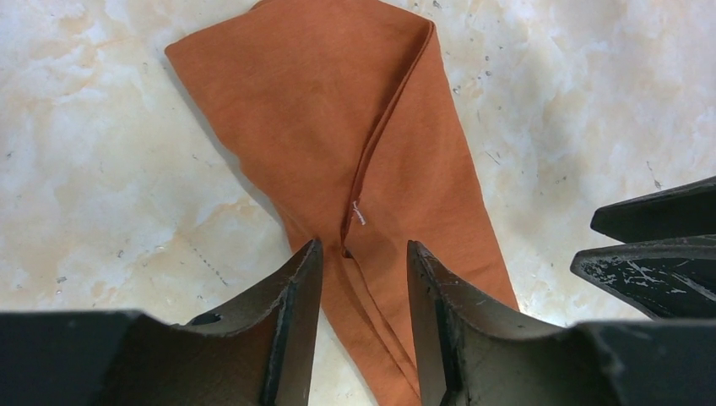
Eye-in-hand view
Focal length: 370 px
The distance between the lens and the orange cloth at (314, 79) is 158 millimeters.
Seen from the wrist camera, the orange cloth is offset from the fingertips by 22 millimeters to the left.
